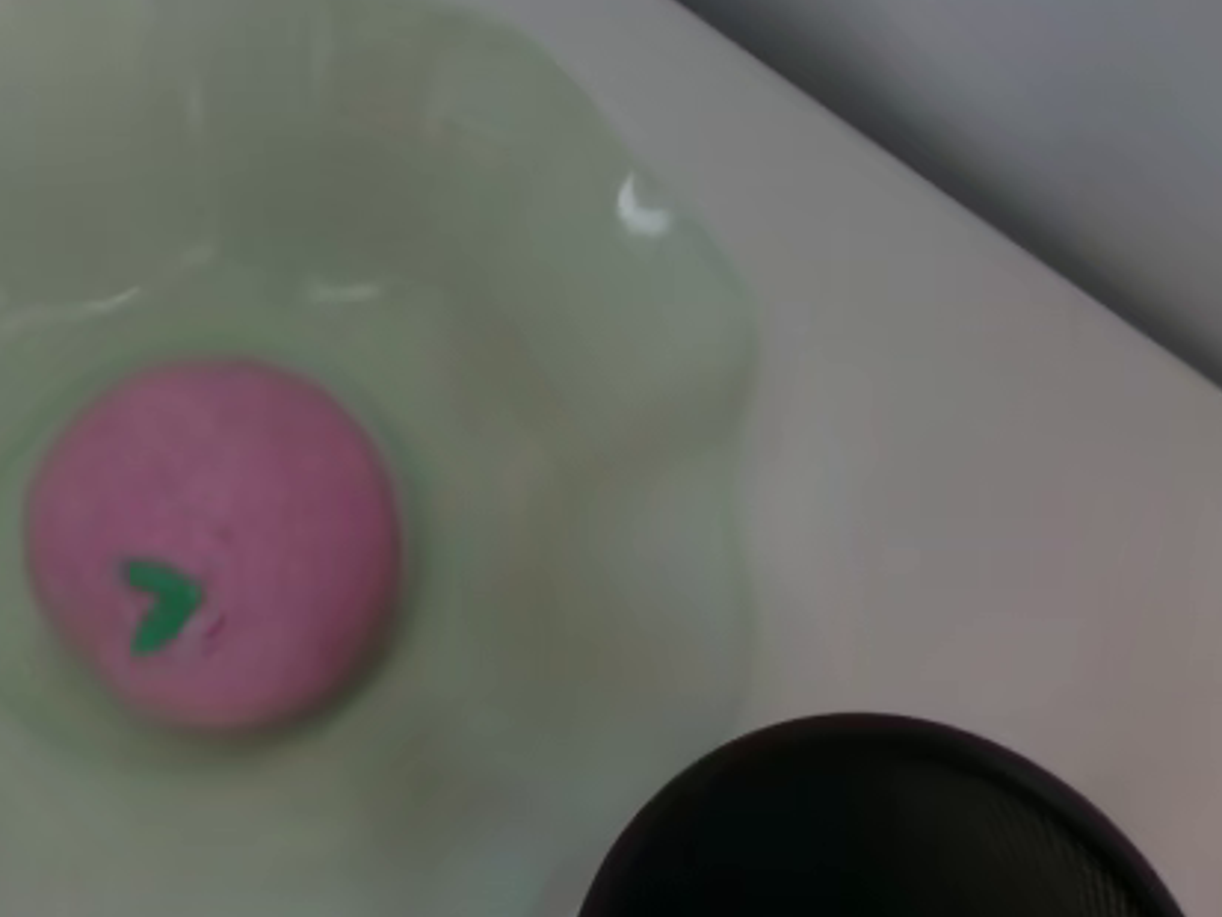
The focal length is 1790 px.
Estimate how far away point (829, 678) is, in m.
0.348
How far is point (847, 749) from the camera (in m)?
0.240
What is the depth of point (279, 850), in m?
0.330
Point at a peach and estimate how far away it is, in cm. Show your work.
Location: (214, 545)
Edge pixels: (85, 408), (353, 675)
Apparent size = √((353 - 85)² + (675 - 408)²) = 378 px
Real size ≈ 6.8 cm
Depth = focal length × real size / apparent size = 1790 × 6.8 / 378 = 32.2 cm
